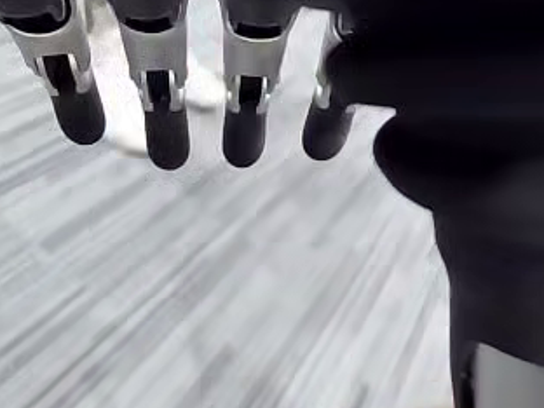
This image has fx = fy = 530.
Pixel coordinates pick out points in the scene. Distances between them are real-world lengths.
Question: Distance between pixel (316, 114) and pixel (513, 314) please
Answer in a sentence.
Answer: Pixel (316, 114) and pixel (513, 314) are 0.107 m apart.

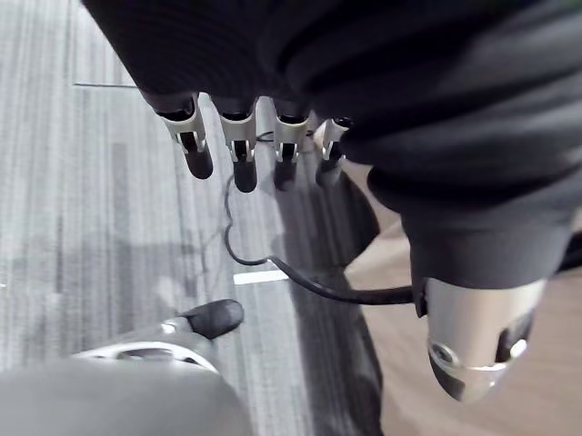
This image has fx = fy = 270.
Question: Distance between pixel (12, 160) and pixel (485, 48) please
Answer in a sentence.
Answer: Pixel (12, 160) and pixel (485, 48) are 0.794 m apart.

